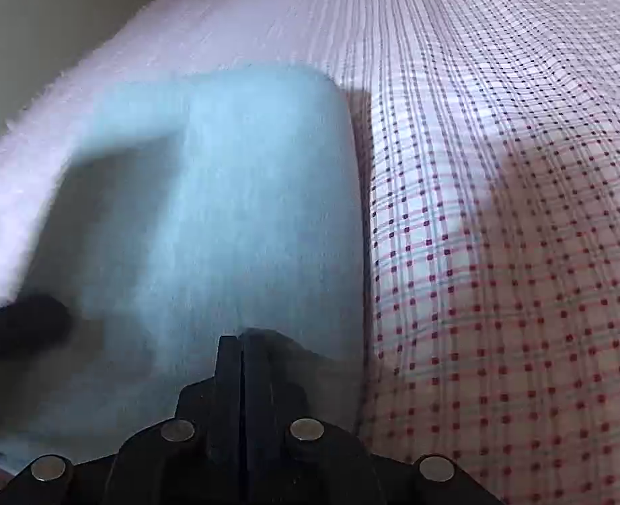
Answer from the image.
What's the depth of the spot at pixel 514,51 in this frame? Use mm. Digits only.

215

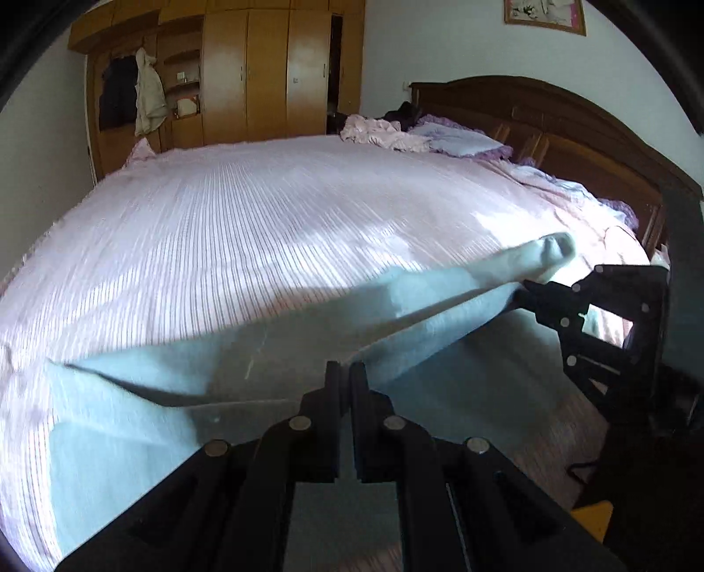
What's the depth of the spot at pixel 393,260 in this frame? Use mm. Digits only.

317

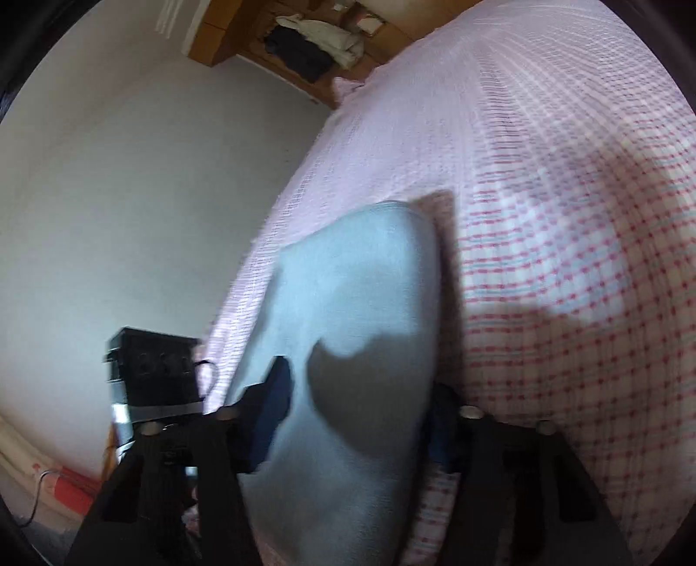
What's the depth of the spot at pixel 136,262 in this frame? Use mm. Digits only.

1235

